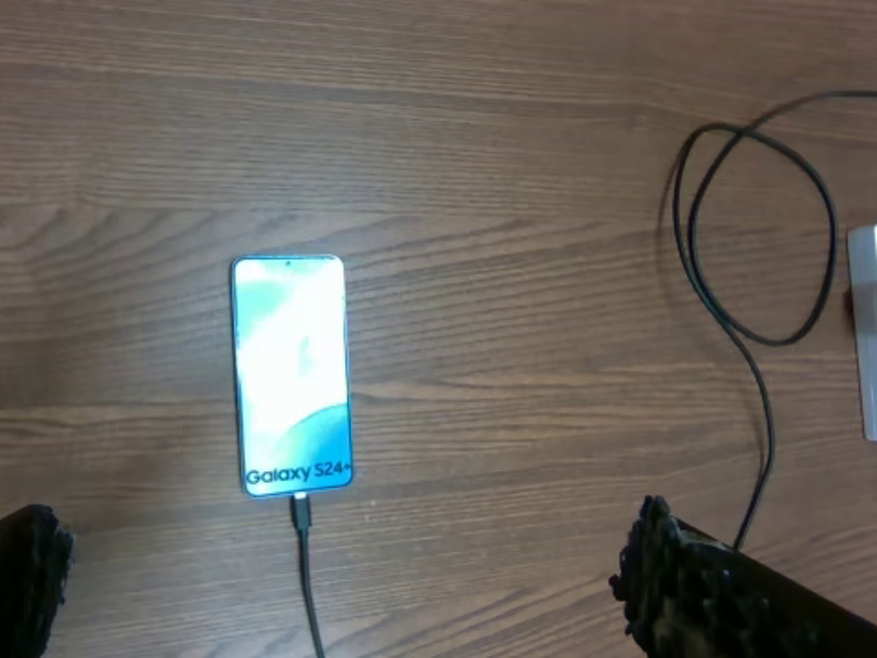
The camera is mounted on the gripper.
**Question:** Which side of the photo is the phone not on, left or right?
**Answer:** right

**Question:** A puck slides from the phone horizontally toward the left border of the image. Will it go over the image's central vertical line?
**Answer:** no

